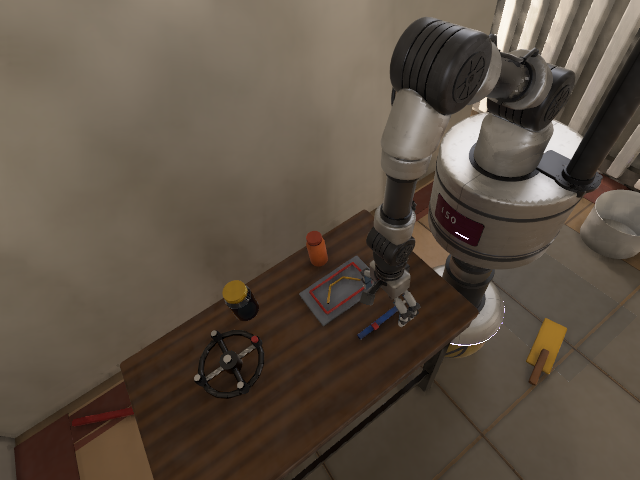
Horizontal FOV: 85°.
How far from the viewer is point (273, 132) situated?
4.753 ft

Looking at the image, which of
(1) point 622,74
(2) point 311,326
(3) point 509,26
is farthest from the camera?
(3) point 509,26

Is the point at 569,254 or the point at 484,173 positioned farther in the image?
the point at 569,254

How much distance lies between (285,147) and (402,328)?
0.946m

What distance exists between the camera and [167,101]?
1138 millimetres

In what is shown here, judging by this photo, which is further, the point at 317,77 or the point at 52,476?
the point at 52,476

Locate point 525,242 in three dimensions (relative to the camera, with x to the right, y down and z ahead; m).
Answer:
(0.494, 0.006, 0.843)

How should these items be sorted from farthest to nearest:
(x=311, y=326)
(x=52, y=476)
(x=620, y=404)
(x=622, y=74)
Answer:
(x=52, y=476), (x=620, y=404), (x=311, y=326), (x=622, y=74)

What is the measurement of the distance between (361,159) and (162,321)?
52.37 inches

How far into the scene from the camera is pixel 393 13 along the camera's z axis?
4.660 ft

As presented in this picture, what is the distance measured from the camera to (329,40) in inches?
52.45

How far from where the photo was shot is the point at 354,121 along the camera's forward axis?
1674mm

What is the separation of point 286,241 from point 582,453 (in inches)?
62.13

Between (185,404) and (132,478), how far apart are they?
98.9 centimetres

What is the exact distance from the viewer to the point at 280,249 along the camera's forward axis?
196.8 cm

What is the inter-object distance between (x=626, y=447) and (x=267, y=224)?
175.4cm

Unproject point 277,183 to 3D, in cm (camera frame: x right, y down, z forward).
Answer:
(-19.9, -26.4, 164.0)

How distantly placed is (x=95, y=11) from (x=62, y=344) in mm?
1315

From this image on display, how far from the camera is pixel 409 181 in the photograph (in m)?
0.544

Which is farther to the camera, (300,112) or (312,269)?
(300,112)

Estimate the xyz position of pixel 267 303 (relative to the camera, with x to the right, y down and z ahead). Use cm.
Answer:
(-15.7, 19.0, 105.0)

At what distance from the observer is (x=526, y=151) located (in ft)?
2.387

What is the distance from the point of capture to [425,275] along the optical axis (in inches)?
40.79
